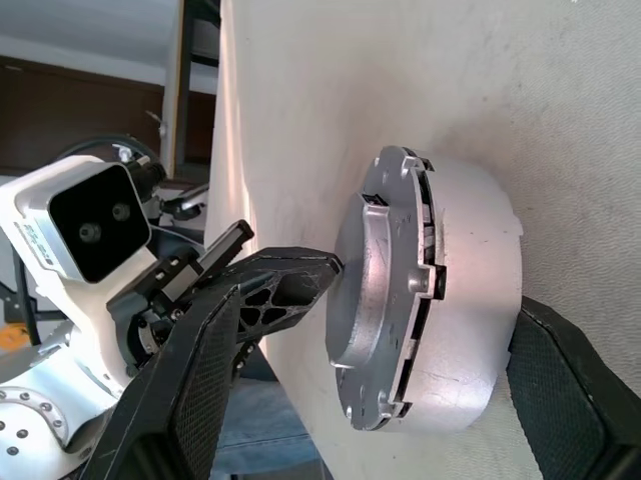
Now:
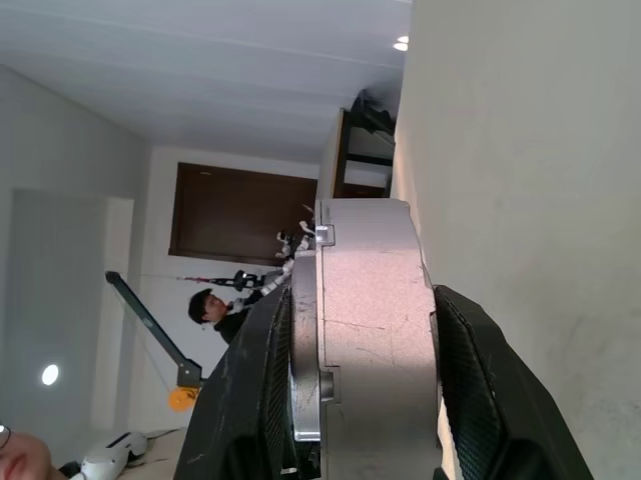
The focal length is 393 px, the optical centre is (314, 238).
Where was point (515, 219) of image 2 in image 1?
[304, 66]
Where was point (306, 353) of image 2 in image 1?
moved
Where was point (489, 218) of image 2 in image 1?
[287, 73]
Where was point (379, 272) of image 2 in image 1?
moved
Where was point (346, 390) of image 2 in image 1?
moved
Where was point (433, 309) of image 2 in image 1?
on the gripper
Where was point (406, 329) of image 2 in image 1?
moved
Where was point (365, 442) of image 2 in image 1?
moved
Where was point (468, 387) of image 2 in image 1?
on the gripper
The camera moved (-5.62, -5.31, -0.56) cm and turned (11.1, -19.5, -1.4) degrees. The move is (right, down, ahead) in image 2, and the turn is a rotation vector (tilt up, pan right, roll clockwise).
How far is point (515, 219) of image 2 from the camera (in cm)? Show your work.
Match in image 1: (304, 66)
Lens distortion: small
Without the rotation = (304, 66) rotated by (-11.1, 19.5, 1.4) degrees = (442, 146)
Disparity in x = 442 - 515 = -73 px
Pixels from centre = 442 - 314 = 128 px
Depth = (focal length * move right - pixels from centre * move ahead) / disparity = (393 * (-5.62) - 128 * (-0.56)) / (-73) = (-2208.66 - (-71.68)) / (-73) = -2136.98 / (-73) = 29.3 cm
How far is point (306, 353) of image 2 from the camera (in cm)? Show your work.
Match in image 1: it moved, so can't triangulate
Estimated depth: about 8.5 cm
